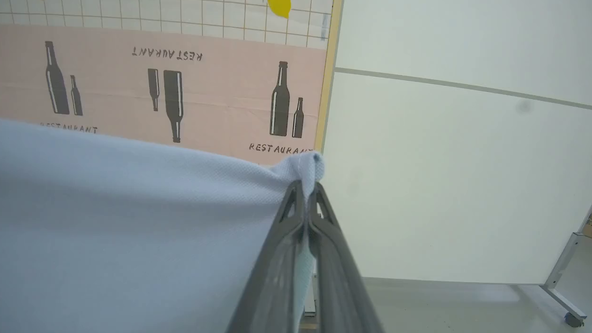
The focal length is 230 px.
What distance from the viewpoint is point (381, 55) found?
723 millimetres

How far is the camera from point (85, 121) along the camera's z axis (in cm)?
61.4

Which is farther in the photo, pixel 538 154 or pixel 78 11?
pixel 538 154

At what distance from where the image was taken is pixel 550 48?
71.0cm

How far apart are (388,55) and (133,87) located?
2.417ft

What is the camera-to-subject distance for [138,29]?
0.559 meters

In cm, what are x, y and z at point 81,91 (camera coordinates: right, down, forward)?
(-56.3, -19.8, 59.7)

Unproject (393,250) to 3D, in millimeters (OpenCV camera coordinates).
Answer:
(404, 346, 954)

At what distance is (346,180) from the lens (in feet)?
2.805

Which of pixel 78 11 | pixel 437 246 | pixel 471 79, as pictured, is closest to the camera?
pixel 78 11

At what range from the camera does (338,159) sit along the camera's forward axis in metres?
0.830

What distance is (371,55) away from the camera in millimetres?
723

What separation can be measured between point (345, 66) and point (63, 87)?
78.9cm

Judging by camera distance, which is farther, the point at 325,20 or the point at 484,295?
the point at 484,295

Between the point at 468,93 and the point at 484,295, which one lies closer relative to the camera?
the point at 468,93

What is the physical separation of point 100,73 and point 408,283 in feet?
4.543

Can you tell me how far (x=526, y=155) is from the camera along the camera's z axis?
2.711ft

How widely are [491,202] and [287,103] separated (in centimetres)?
88.1

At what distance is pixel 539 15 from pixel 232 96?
98.1cm

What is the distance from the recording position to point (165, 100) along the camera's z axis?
2.001 feet

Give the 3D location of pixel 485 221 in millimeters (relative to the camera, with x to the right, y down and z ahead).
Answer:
(762, 221, 913)

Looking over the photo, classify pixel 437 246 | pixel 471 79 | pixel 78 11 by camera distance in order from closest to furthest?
1. pixel 78 11
2. pixel 471 79
3. pixel 437 246

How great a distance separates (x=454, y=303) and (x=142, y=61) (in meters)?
1.458
